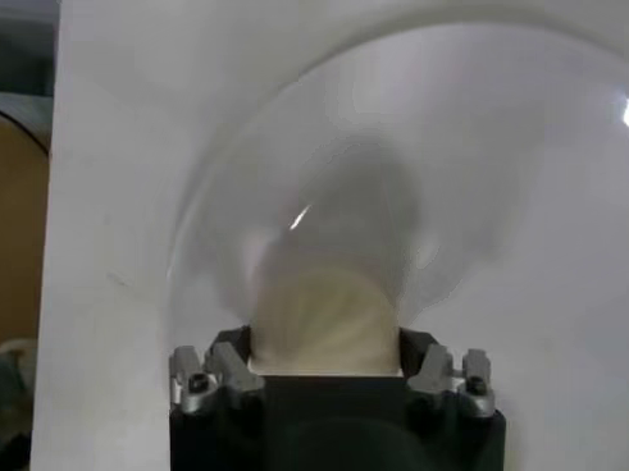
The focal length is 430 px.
**Depth of the steamed baozi at pixel (322, 320) from the viewer?**
219 millimeters

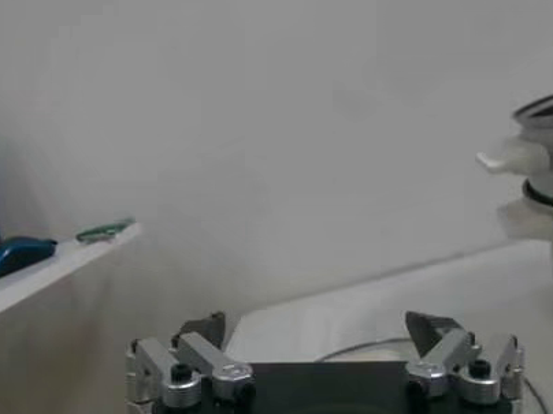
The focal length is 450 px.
**Depth of pixel (245, 41) from the viewer?**
714 millimeters

